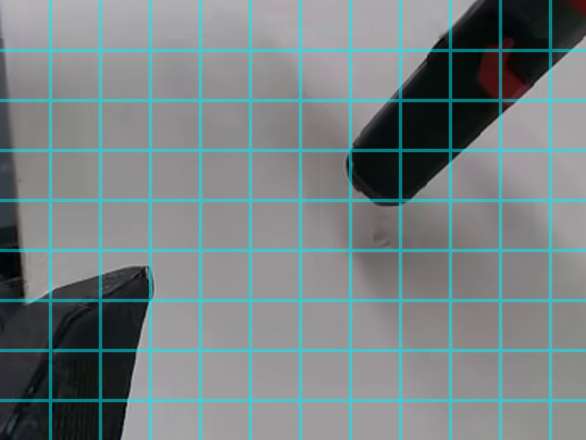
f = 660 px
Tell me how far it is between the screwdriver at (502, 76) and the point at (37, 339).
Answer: 157 mm.
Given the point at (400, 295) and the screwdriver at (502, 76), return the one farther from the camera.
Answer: The point at (400, 295).
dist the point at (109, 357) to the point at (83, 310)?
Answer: 10 mm.
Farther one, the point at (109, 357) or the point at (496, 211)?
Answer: The point at (496, 211).
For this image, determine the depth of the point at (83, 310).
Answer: 78 mm.
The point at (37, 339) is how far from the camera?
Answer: 72 mm.
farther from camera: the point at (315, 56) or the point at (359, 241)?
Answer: The point at (315, 56).
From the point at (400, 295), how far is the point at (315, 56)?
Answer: 158 mm.
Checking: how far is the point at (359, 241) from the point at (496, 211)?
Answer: 73 mm.
